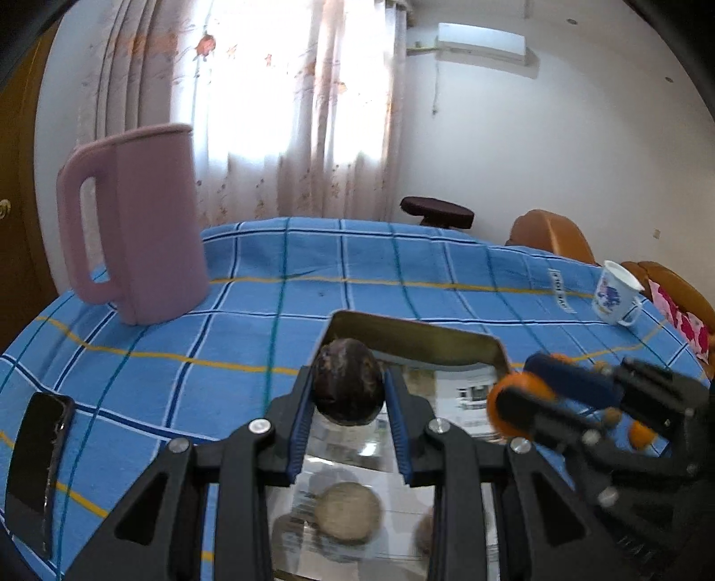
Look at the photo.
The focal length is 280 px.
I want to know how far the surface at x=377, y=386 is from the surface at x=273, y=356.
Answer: 0.148 meters.
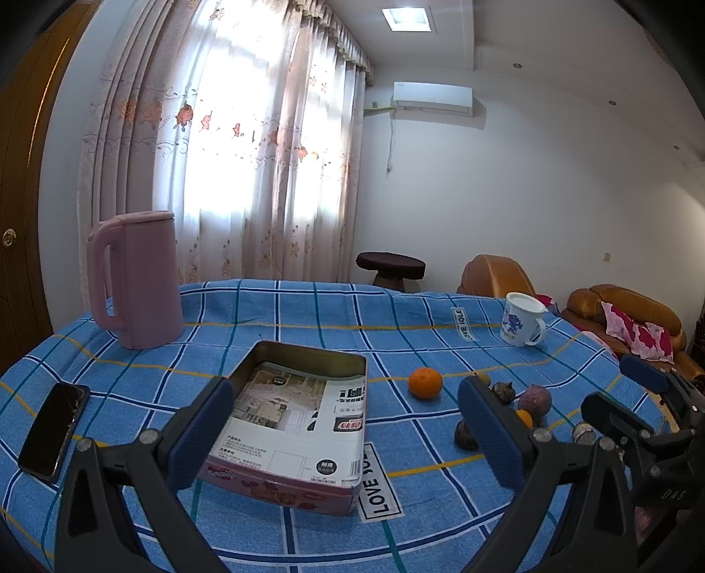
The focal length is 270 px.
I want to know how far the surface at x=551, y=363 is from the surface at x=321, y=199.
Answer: 2.040 meters.
